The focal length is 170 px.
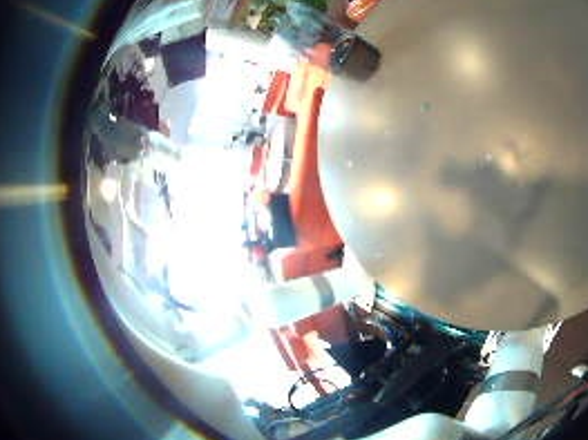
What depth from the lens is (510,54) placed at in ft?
0.025

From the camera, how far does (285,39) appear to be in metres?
0.240

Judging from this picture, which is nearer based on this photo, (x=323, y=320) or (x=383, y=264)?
(x=383, y=264)

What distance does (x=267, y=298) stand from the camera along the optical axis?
1.299 ft

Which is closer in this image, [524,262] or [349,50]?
[524,262]

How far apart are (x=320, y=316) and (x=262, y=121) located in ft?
16.376

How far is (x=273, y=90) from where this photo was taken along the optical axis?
285.0cm

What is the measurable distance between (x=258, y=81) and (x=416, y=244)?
5721mm

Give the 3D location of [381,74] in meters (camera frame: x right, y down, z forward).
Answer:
(0.158, -0.322, 0.248)

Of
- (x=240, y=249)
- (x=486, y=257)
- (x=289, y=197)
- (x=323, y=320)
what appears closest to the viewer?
(x=486, y=257)

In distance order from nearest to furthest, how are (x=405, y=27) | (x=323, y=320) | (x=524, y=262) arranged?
(x=524, y=262), (x=405, y=27), (x=323, y=320)

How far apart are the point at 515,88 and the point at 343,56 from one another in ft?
1.121

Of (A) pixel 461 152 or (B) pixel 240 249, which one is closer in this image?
(A) pixel 461 152

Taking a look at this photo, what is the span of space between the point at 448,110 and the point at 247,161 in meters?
5.417

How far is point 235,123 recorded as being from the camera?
4614 mm

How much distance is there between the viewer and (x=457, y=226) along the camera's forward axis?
161mm

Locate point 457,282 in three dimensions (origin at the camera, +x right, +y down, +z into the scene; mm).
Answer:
(221, 117, 172)

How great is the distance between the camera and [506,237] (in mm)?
95

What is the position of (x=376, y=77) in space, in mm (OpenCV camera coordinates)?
(153, -326, 262)

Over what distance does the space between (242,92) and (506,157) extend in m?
5.706

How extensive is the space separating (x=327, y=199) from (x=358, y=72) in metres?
0.361

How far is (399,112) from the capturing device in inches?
8.81

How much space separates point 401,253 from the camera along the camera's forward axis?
26.9 centimetres
